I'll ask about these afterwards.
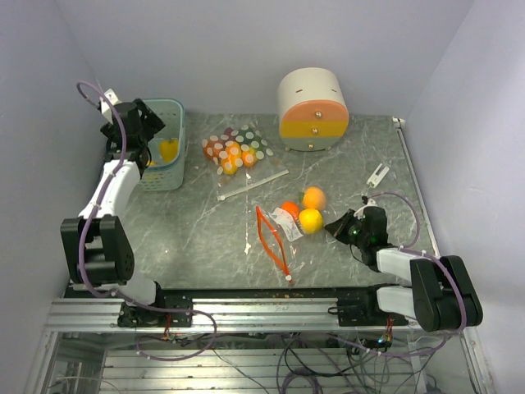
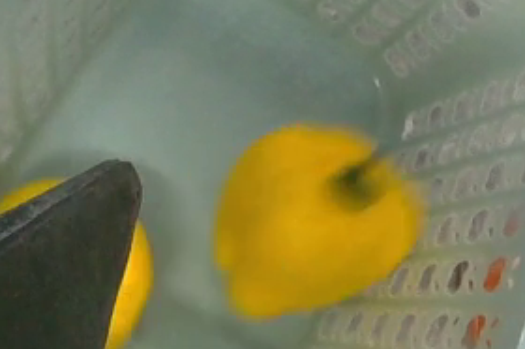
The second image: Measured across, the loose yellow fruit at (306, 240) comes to 8.7 cm.
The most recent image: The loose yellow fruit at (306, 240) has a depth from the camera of 28.1 cm.
